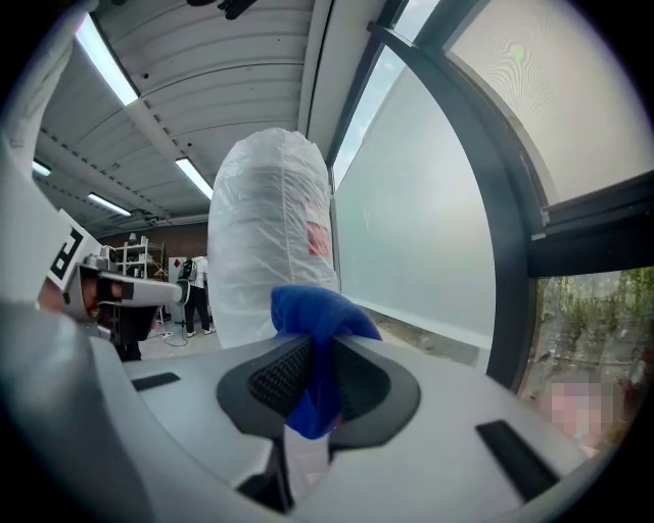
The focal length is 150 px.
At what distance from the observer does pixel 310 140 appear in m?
1.62

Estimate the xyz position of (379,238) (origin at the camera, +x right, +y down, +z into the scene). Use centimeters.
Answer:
(34.7, -13.6, 97.0)

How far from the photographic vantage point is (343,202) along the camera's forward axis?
1586mm

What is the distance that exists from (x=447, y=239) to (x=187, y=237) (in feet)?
15.90

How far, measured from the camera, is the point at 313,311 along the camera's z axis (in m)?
0.11

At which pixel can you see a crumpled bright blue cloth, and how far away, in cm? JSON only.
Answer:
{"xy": [316, 321], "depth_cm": 10.4}

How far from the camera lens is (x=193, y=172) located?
164.7cm

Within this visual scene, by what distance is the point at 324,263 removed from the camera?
0.839ft

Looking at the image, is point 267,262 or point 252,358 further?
point 267,262

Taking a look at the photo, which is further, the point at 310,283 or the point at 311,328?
the point at 310,283

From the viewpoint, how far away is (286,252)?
208 mm

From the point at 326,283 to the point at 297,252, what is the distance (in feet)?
0.23

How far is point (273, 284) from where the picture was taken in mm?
194

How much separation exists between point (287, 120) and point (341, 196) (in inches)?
48.40

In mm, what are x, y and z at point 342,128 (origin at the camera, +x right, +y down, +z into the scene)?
(185, -1472, 1420)

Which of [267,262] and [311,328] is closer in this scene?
[311,328]

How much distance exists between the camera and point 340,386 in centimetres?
8.9

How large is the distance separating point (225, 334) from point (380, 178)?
1.05m
